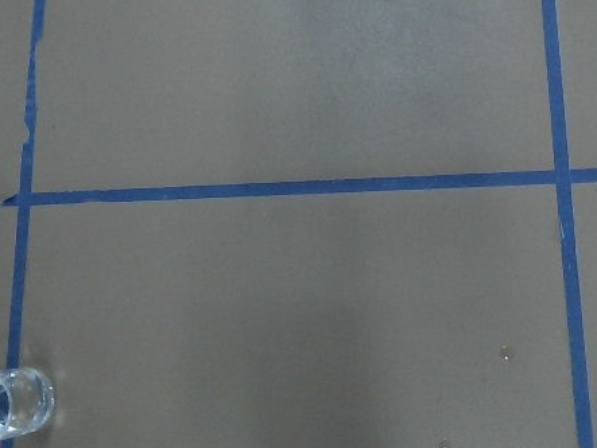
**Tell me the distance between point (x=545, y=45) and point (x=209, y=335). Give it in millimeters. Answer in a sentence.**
The 3D distance between point (x=545, y=45) and point (x=209, y=335) comes to 323mm.

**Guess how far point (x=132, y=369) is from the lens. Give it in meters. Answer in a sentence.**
The range from the camera to point (x=132, y=369) is 0.457m.

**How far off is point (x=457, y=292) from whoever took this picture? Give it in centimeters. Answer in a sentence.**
The z-distance from the camera to point (x=457, y=292) is 43.1cm.

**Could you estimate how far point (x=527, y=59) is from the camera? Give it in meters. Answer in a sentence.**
Point (x=527, y=59) sits 0.447m from the camera.

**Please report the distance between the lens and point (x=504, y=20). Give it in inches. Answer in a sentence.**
The camera is separated from point (x=504, y=20) by 17.9in.

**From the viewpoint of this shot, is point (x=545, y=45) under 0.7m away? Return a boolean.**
True

